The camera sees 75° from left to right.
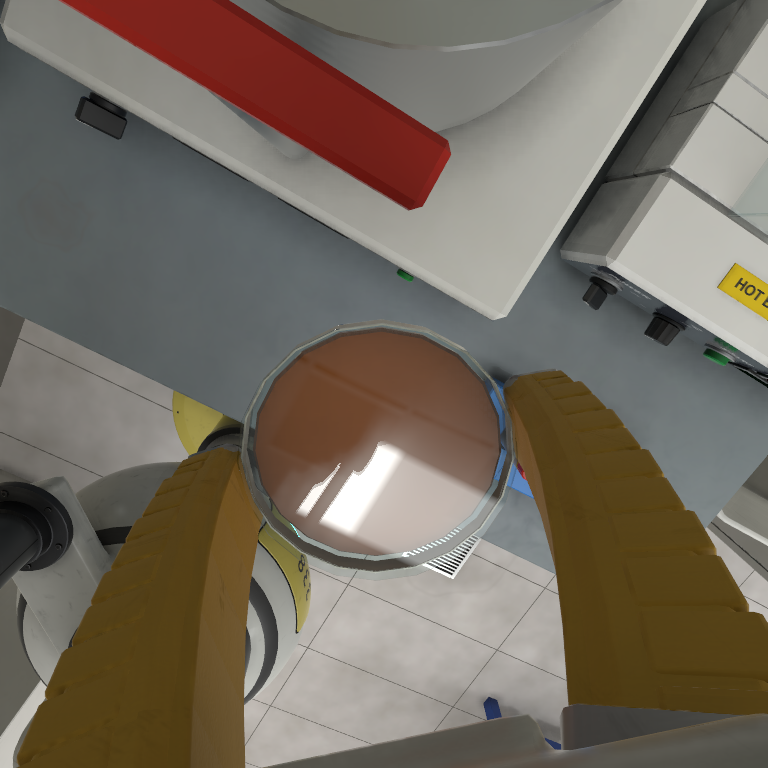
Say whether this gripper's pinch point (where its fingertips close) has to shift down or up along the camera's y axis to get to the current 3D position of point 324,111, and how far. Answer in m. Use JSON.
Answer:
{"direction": "up", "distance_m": 0.106}

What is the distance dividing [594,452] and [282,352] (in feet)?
1.444

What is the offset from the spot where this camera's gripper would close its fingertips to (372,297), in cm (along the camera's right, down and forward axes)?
(-1.0, -10.9, 33.6)

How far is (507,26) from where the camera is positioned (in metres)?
0.177

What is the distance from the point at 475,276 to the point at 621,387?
0.259 meters

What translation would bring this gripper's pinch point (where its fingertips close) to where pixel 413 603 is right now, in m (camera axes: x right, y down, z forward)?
(0.102, 0.727, 1.551)

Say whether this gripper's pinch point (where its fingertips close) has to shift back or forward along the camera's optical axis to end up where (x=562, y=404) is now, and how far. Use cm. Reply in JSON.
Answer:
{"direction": "back", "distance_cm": 3.7}

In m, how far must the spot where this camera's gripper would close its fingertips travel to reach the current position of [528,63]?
0.186

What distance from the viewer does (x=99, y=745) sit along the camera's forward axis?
0.215 ft

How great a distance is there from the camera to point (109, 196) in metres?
0.466

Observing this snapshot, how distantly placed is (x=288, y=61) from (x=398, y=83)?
89mm

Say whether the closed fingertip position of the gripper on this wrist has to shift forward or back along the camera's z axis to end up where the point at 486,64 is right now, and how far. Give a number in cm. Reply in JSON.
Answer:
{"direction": "forward", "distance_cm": 3.5}

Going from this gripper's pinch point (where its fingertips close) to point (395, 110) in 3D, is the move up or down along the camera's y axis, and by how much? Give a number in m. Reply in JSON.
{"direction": "up", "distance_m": 0.107}

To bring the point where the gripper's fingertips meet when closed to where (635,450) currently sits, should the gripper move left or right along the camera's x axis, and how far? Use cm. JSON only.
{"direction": "right", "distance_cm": 5.2}

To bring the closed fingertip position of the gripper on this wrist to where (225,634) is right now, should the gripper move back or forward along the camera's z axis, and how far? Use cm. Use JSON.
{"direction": "back", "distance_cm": 6.5}

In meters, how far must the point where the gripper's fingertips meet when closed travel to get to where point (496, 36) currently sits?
0.151

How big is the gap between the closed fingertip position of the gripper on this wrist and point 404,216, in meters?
0.247

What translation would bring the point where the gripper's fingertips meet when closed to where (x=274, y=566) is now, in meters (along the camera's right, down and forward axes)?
(-0.122, 0.184, 0.401)

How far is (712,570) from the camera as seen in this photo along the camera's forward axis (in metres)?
0.068

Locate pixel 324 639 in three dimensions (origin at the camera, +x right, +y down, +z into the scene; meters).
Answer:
(-0.207, 0.889, 1.752)
